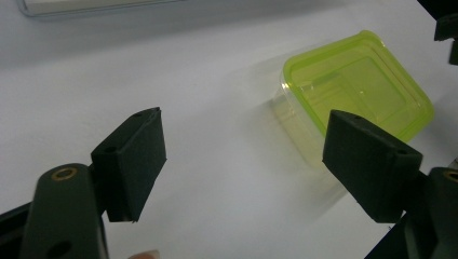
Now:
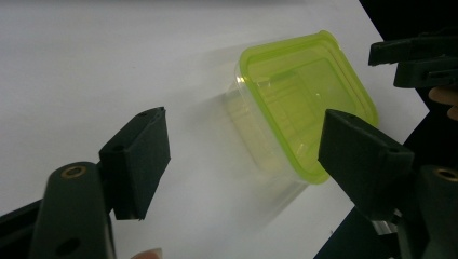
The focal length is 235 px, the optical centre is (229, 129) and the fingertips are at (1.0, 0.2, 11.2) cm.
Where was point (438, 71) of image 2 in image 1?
out of view
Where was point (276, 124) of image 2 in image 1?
[322, 123]
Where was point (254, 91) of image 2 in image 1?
[298, 95]
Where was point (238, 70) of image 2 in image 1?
[282, 77]
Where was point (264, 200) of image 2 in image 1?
[313, 194]
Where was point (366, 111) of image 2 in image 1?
[419, 106]
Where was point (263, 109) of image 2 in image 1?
[308, 111]
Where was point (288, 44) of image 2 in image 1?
[329, 49]
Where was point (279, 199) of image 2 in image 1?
[329, 194]
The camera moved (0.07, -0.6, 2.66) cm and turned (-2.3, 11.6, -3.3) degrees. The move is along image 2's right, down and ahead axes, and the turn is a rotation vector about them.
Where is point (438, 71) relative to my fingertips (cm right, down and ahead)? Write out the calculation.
Same point in image 1: out of view, so can't triangulate
Estimated depth: about 20.0 cm
Right of the camera: about 18.0 cm
Down from the camera: about -5.0 cm
From the fingertips = (right, down, depth) - fingertips = (18.0, -5.0, 20.0) - (1.0, 0.2, 11.2) = (17.0, -5.2, 8.8) cm
Between the fingers? no
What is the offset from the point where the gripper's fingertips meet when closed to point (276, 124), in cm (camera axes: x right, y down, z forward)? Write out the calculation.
Same point in image 1: (322, 123)
Lens distortion: small
Without the rotation = (322, 123) rotated by (2.3, -11.6, 3.3) degrees = (271, 118)
Shift in y = 118 - 124 = -6 px, too small to triangulate
Estimated depth: about 16.3 cm
Right of the camera = (x - centre x) * depth / focal length = (276 - 229) * 16.3 / 235 = 3.3 cm
Down from the camera = (y - centre y) * depth / focal length = (124 - 129) * 16.3 / 235 = -0.3 cm
From the fingertips = (right, down, depth) - fingertips = (3.3, -0.3, 16.3) - (1.0, 0.2, 11.2) = (2.3, -0.5, 5.1) cm
Between the fingers? no
